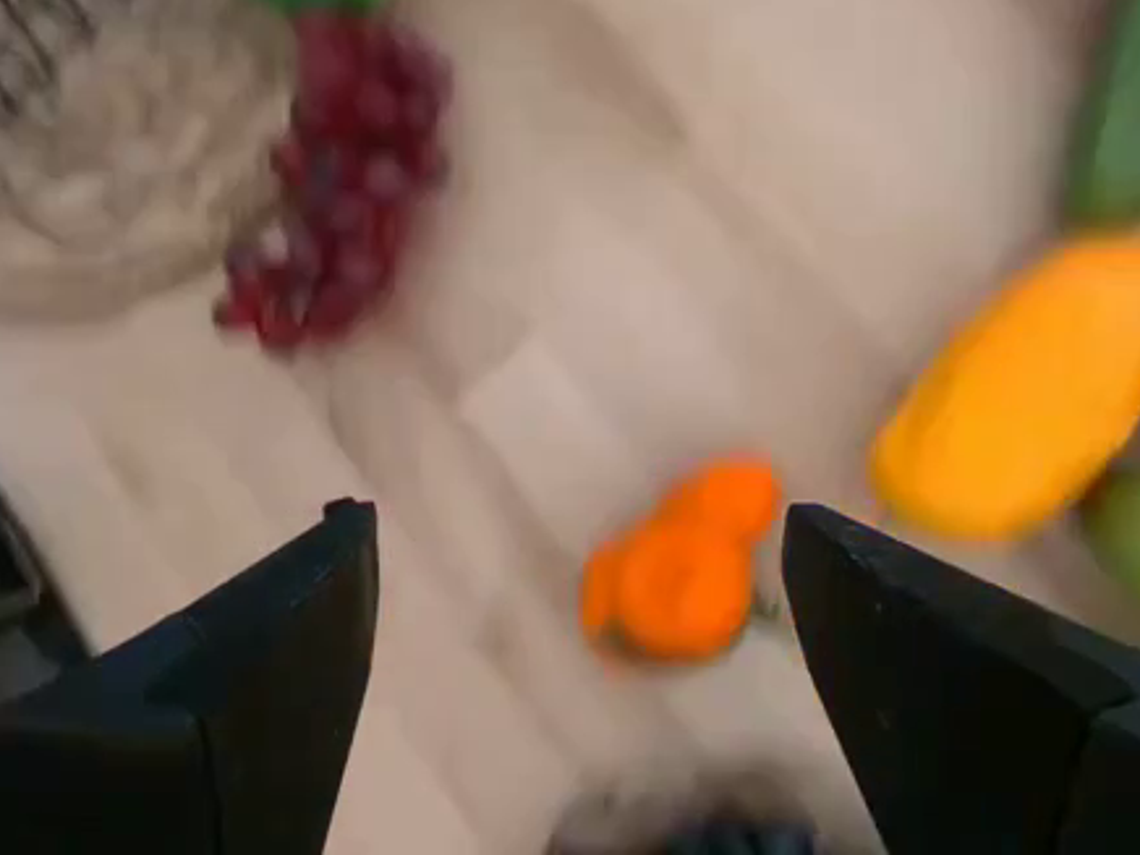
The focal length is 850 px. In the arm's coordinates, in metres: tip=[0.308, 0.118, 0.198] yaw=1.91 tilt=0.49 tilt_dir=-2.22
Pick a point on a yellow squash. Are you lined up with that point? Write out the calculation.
Yellow squash: pixel (1010, 424)
Spot straight below the gripper: (695, 473)
Error right in the picture ≈ 0.091 m
Error up in the picture ≈ 0.017 m
Picture right, in the arm's axes = (cos(yaw), sin(yaw)) = (cos(1.91), sin(1.91)) = (-0.333, 0.943)
Picture up, in the arm's axes = (-sin(yaw), cos(yaw)) = (-0.943, -0.333)
Move = error right × picture right + error up × picture up = 0.091 × (-0.333, 0.943) + 0.017 × (-0.943, -0.333) = (-0.046, 0.080) m
Goal = tip + move = (0.308, 0.118) + (-0.046, 0.080) = (0.262, 0.198) m
Distance to move = √((-0.046)² + 0.080²) = 0.092 m
Lined up (within 0.02 m)? 0.092 ≥ 0.02, so no
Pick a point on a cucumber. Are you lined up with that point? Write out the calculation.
Cucumber: pixel (1128, 176)
Spot straight below the gripper: (695, 473)
Error right in the picture ≈ 0.130 m
Error up in the picture ≈ 0.093 m
Picture right, in the arm's axes = (cos(yaw), sin(yaw)) = (cos(1.91), sin(1.91)) = (-0.333, 0.943)
Picture up, in the arm's axes = (-sin(yaw), cos(yaw)) = (-0.943, -0.333)
Move = error right × picture right + error up × picture up = 0.130 × (-0.333, 0.943) + 0.093 × (-0.943, -0.333) = (-0.131, 0.092) m
Goal = tip + move = (0.308, 0.118) + (-0.131, 0.092) = (0.177, 0.210) m
Distance to move = √((-0.131)² + 0.092²) = 0.160 m
Lined up (within 0.02 m)? 0.160 ≥ 0.02, so no
